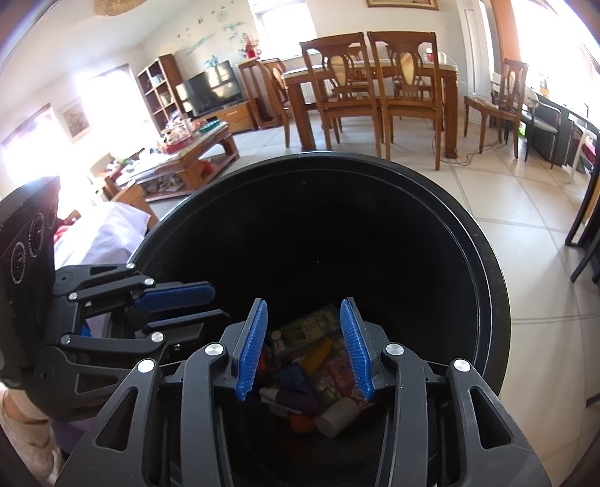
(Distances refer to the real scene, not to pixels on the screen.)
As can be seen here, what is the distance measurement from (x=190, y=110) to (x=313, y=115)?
88.59 inches

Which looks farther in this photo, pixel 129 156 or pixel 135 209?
pixel 129 156

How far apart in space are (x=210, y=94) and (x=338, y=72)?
2.687 m

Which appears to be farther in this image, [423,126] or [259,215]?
[423,126]

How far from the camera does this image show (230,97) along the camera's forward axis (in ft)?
9.363

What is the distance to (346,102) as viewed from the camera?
1.401 metres

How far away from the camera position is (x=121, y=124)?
2699mm

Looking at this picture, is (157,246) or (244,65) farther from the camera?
(244,65)

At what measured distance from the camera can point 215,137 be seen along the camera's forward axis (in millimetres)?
1960

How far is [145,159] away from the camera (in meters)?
2.007

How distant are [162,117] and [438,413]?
494.7 cm

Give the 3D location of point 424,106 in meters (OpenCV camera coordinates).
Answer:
(0.868, -1.015, 1.212)

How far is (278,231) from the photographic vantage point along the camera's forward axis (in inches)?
10.16

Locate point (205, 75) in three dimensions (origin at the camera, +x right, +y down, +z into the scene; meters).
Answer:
(-1.456, -2.726, 2.591)

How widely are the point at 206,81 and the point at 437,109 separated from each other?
3.296 metres

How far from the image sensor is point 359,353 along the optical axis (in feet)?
0.261

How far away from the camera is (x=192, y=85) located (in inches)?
108.50

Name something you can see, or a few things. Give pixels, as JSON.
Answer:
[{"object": "collected trash", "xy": [315, 371]}]
